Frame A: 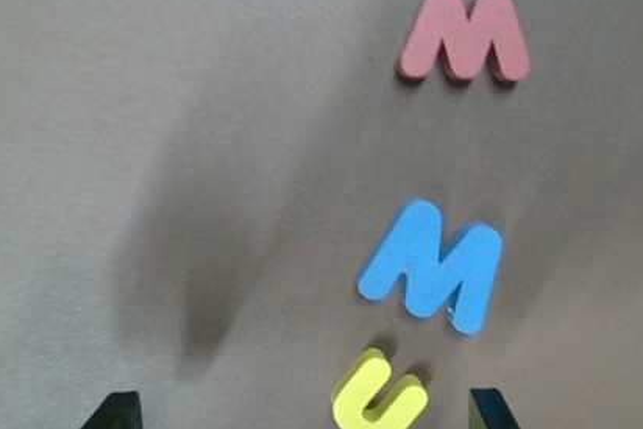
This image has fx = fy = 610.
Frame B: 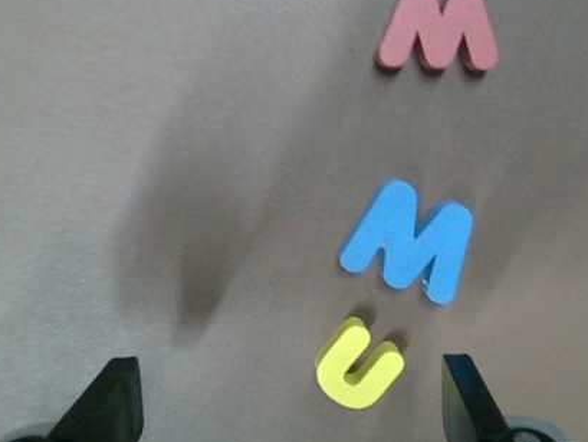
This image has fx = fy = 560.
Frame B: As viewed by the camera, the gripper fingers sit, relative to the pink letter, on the left.
